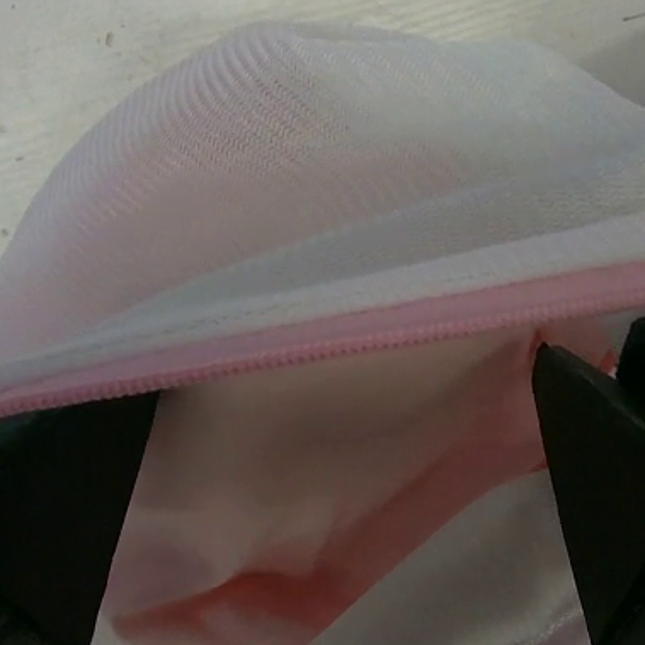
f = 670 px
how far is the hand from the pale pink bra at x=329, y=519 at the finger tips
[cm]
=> about 5.9 cm
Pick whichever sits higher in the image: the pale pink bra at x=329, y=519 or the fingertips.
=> the fingertips
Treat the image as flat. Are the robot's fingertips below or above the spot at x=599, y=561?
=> above
